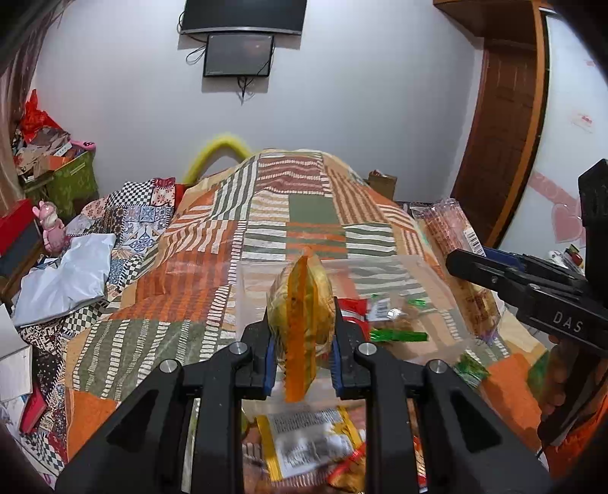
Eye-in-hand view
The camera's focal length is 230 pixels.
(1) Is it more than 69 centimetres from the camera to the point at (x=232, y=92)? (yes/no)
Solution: yes
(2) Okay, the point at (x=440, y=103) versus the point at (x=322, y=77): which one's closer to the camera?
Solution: point at (x=322, y=77)
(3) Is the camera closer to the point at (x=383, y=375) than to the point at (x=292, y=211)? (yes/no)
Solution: yes
